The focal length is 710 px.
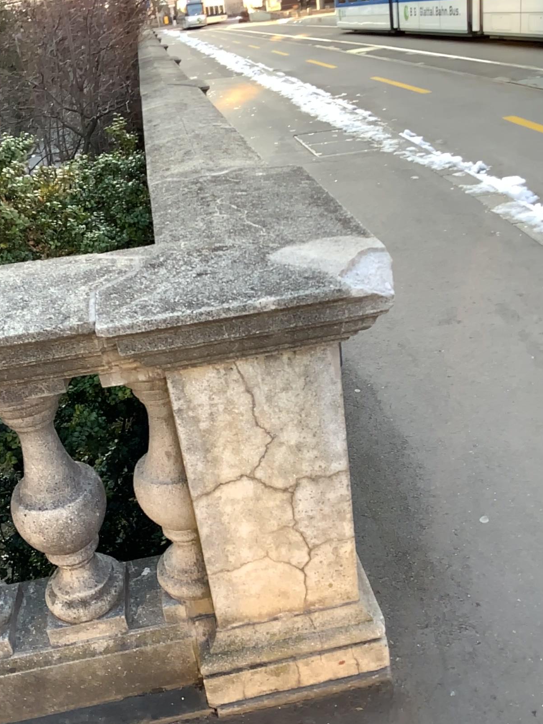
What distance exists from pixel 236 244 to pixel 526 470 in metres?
1.50

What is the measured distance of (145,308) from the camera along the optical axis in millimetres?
1186

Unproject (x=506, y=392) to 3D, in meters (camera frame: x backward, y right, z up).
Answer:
(-2.87, 0.94, -0.12)

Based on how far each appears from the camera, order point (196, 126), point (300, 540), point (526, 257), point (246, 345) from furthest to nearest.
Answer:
point (526, 257) → point (196, 126) → point (300, 540) → point (246, 345)

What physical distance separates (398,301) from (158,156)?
183 centimetres

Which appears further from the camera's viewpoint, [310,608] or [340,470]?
[310,608]

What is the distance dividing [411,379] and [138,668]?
5.73 ft

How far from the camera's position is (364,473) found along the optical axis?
2.47 metres

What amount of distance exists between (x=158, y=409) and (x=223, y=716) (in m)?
0.79

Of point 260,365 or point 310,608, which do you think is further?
point 310,608

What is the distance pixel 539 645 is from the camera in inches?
69.7

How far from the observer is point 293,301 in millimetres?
1191

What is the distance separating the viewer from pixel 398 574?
2036mm

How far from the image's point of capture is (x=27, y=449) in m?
1.46

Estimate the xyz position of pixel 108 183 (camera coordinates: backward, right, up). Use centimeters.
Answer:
(-309, -71, 77)

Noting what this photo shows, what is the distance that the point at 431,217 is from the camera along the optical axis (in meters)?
4.98

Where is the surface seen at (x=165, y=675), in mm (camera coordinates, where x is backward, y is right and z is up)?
(-1730, -260, -770)

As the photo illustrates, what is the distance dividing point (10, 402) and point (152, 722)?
88 cm

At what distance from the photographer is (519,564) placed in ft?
6.63

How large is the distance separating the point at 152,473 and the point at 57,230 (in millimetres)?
1704

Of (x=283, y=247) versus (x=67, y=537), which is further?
(x=67, y=537)

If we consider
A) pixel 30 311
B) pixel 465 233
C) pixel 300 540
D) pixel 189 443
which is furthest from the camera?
pixel 465 233

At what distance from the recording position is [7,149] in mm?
3022
